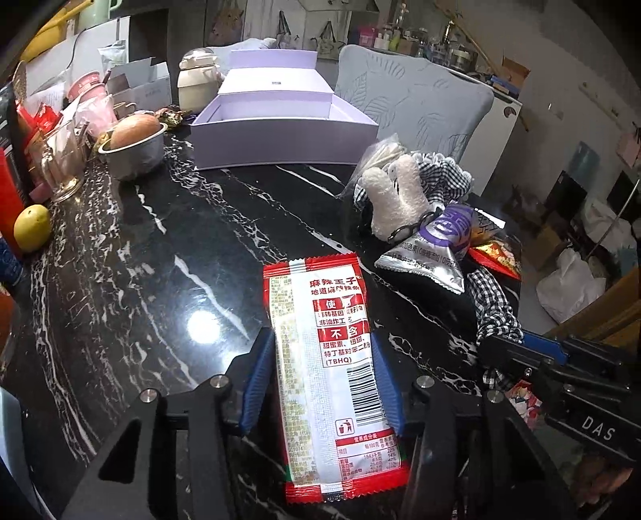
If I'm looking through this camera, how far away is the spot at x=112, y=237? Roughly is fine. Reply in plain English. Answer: Depth: 17 cm.
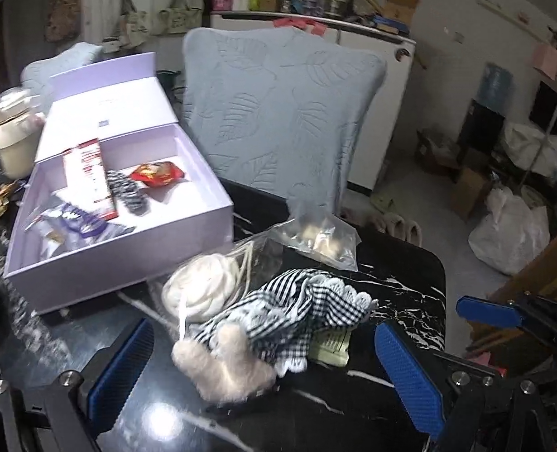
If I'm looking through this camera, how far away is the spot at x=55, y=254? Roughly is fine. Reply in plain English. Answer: Depth: 23 cm.
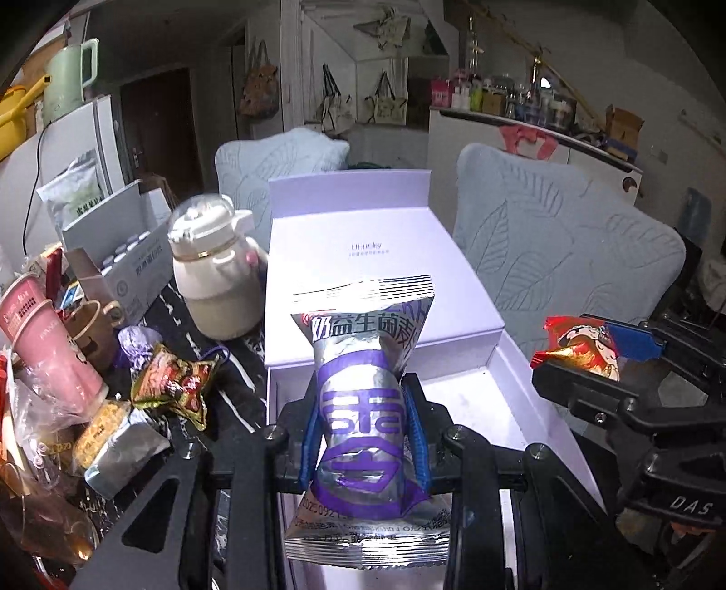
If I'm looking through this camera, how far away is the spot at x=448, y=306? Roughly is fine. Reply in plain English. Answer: Depth: 26 cm.
